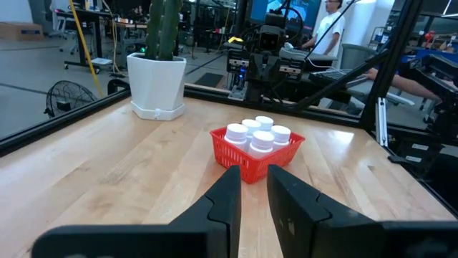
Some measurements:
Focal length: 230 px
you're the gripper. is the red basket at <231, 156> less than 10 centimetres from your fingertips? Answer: no
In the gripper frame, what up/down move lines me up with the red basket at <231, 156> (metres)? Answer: 0.115 metres down
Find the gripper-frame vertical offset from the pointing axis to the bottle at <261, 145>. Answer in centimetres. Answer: 9.6 centimetres down
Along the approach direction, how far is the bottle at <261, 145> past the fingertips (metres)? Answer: 0.251 metres
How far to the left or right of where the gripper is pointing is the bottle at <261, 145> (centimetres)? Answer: 3.8 centimetres to the right
